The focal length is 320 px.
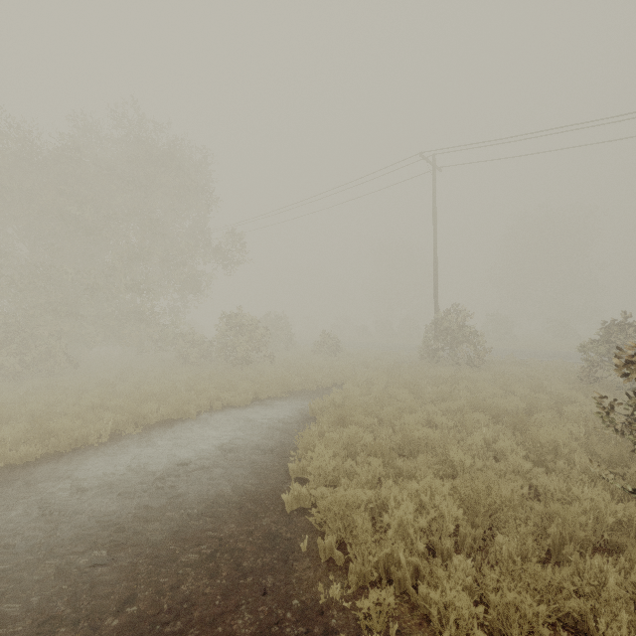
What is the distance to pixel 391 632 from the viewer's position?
3.11 metres

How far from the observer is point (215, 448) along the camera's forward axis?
25.5 ft

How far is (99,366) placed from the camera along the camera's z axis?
57.2 feet

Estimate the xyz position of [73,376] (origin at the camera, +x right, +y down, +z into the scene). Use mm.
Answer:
(-11627, 2759, 15094)

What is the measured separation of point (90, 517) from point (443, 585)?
17.2 feet

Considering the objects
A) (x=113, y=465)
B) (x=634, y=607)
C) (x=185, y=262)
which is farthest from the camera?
(x=185, y=262)

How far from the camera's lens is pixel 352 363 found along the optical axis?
1803cm

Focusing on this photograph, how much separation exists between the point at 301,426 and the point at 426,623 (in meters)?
6.14

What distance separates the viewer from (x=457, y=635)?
2904 mm

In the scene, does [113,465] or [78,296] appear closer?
[113,465]

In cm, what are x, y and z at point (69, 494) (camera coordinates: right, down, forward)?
(-452, 320, 577)

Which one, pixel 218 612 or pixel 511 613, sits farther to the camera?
pixel 218 612

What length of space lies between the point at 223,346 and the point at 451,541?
1635cm

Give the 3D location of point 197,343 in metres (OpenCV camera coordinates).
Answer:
(-6.94, 1.46, 18.28)

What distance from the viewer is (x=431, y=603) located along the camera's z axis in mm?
3082

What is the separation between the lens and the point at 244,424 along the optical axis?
9492 millimetres

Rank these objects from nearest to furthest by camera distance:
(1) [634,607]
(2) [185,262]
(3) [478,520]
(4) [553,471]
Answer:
(1) [634,607] → (3) [478,520] → (4) [553,471] → (2) [185,262]

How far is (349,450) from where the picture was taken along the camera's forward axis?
702 cm

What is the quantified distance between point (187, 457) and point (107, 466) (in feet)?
5.26

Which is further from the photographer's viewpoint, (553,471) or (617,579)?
(553,471)

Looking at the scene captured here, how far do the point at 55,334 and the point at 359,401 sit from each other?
15.5 meters

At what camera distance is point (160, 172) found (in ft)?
60.0

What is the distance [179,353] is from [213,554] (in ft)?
51.6
